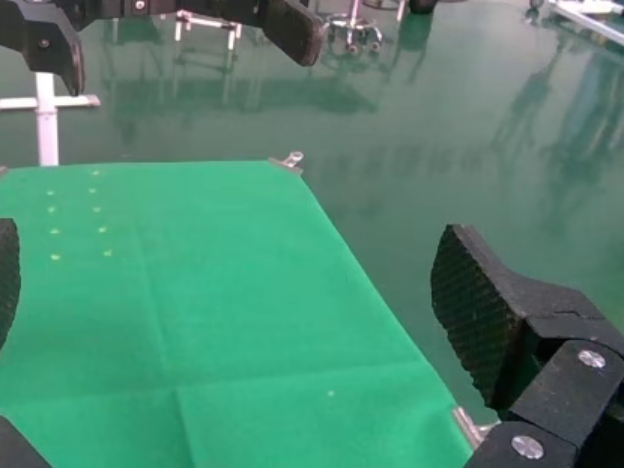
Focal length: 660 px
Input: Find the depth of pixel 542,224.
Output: about 95.3 inches
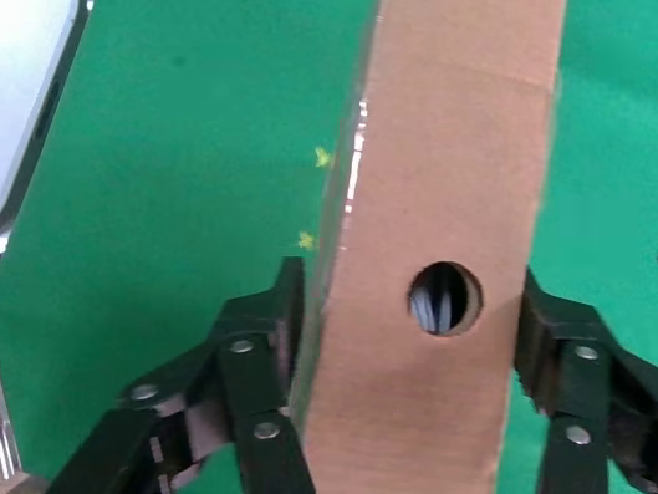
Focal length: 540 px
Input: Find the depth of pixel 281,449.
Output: about 3.4 inches
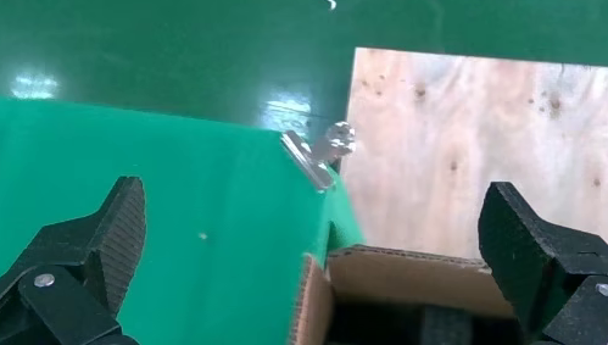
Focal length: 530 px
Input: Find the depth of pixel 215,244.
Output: about 20.0 inches
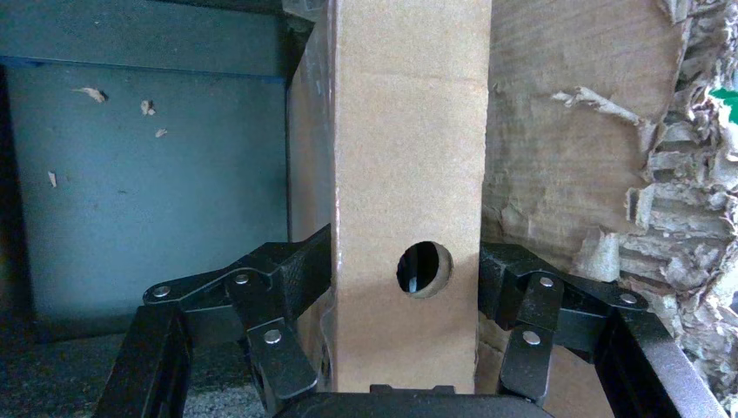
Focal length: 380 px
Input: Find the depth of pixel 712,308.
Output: about 3.9 inches
